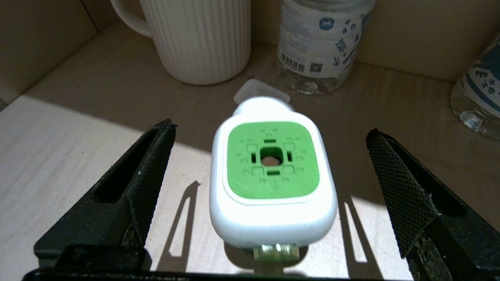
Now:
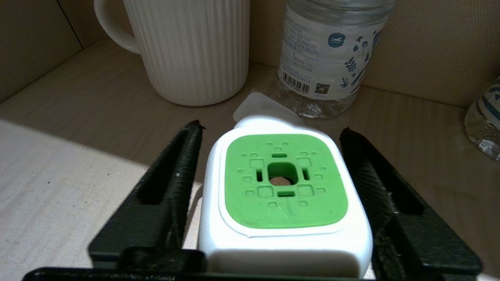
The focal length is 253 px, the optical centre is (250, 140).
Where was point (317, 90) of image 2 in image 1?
[311, 69]
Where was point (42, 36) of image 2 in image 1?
[64, 23]
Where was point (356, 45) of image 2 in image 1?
[345, 28]
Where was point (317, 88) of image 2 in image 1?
[311, 67]
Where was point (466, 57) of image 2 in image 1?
[454, 34]
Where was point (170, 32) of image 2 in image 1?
[178, 19]
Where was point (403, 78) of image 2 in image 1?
[396, 55]
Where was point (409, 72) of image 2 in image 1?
[401, 49]
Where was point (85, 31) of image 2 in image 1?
[100, 15]
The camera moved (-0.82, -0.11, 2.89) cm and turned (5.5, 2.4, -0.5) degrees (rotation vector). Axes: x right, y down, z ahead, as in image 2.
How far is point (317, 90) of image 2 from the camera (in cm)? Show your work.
Match in image 1: (311, 69)
Lens distortion: small
Corrected for the turn = (311, 69) rotated by (-5.5, -2.4, 0.5) degrees = (299, 96)
Parallax in x = 299 - 317 = -18 px
Pixels from centre = 299 - 250 = 49 px
Depth = (focal length * move right - pixels from centre * move ahead) / parallax = (253 * (-0.82) - 49 * 2.89) / (-18) = (-207.46 - 141.61) / (-18) = -349.07 / (-18) = 19.4 cm
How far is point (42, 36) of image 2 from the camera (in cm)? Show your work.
Match in image 1: (64, 23)
Lens distortion: small
Corrected for the turn = (64, 23) rotated by (-5.5, -2.4, 0.5) degrees = (56, 47)
Parallax in x = 56 - 42 = 14 px
Pixels from centre = 56 - 250 = -194 px
Depth = (focal length * move right - pixels from centre * move ahead) / parallax = (253 * (-0.82) - (-194) * 2.89) / 14 = (-207.46 - (-560.66)) / 14 = 353.2 / 14 = 25.2 cm
